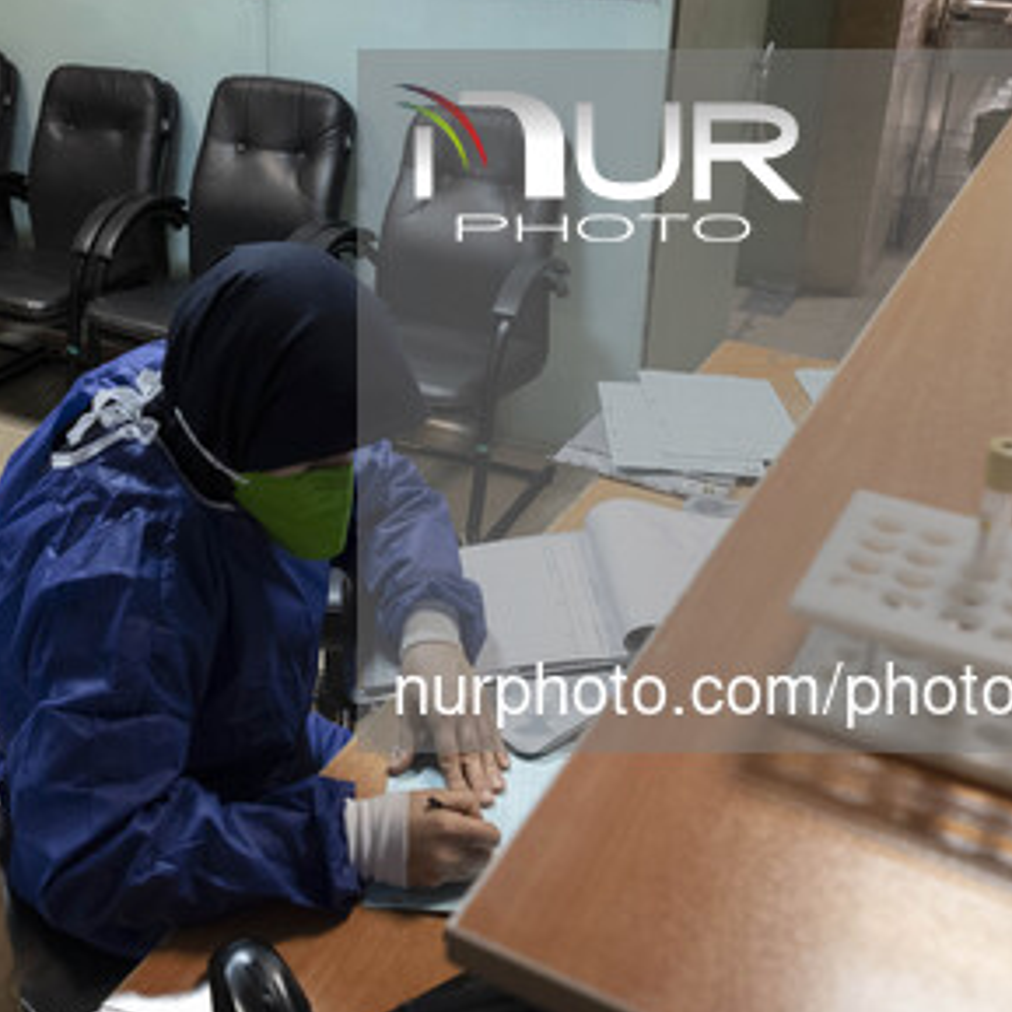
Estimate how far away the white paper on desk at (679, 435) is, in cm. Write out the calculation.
Edges: (603, 429), (781, 439)
Real size ≈ 28.4 cm
Size in the image = √((781 - 603)² + (439 - 429)²) = 178 px
Focal length ≈ 1250 px
Depth = focal length · real size / size in the image = 1250 · 28.4 / 178 = 199.4 cm
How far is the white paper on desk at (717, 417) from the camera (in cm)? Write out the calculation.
Edges: (647, 397), (787, 409)
Real size ≈ 23.9 cm
Size in the image = √((787 - 647)² + (409 - 397)²) = 141 px
Depth = focal length · real size / size in the image = 1250 · 23.9 / 141 = 211.9 cm
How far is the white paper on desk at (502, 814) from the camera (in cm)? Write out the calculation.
Edges: (363, 903), (572, 749)
Real size ≈ 28.0 cm
Size in the image = √((572 - 363)² + (903 - 749)²) = 260 px
Depth = focal length · real size / size in the image = 1250 · 28.0 / 260 = 134.6 cm
